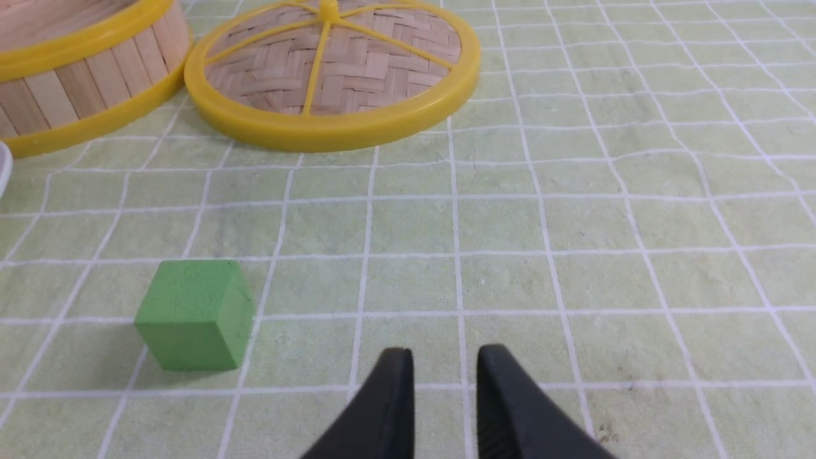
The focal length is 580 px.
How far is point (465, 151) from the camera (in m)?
0.380
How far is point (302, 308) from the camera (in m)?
0.285
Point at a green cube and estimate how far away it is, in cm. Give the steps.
Position in the image: (196, 311)
Opposite edges: (136, 315), (253, 315)
Size in the image = 253 - 136 = 117 px
True size ≈ 5.1 cm
Depth = focal length × true size / size in the image = 580 × 5.1 / 117 = 25.3 cm
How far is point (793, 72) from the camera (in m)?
0.451
